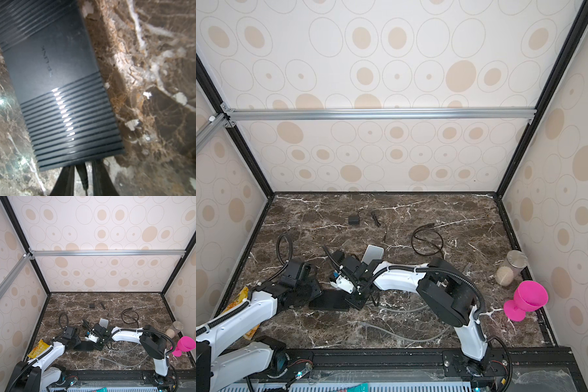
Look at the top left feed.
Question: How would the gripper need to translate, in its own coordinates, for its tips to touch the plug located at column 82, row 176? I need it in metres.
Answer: 0.000 to the left, 0.002 down, 0.012 back

